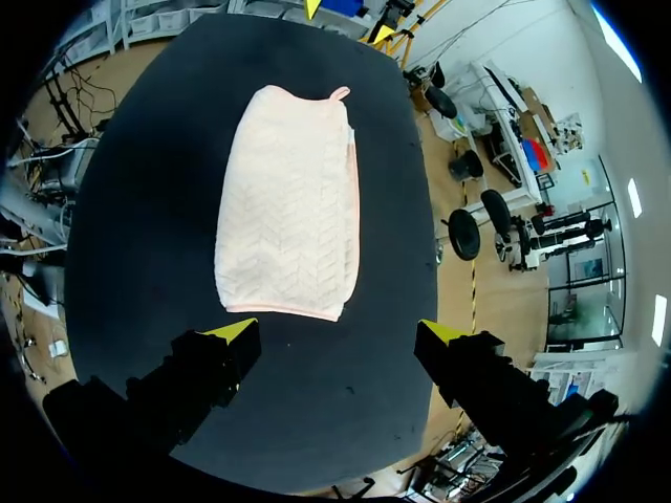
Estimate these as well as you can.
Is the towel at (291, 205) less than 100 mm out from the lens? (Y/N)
N

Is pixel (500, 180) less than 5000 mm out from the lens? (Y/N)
Y

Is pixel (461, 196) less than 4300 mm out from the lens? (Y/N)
Y

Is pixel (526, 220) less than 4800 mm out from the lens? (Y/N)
Y

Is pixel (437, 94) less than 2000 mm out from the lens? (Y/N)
Y

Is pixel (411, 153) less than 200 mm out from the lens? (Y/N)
N

